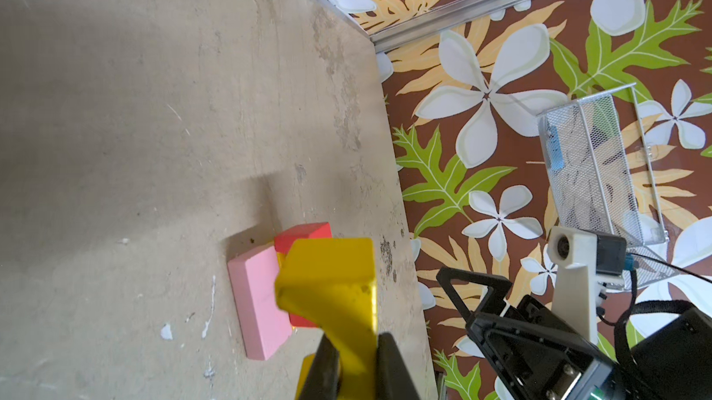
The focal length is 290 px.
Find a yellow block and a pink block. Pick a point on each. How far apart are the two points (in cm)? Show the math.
Yellow block: pixel (324, 285), depth ≈ 8.1 cm
Pink block: pixel (252, 269), depth ≈ 17.9 cm
Gap in the image plane ≈ 5.9 cm
Depth gap = 17.9 - 8.1 = 9.8 cm
Total distance = √(gap in the image plane² + depth gap²) = √(5.9² + 9.8²) = 11.4 cm
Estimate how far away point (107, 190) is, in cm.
12.8
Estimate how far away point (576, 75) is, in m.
0.513
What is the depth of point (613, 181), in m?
0.510
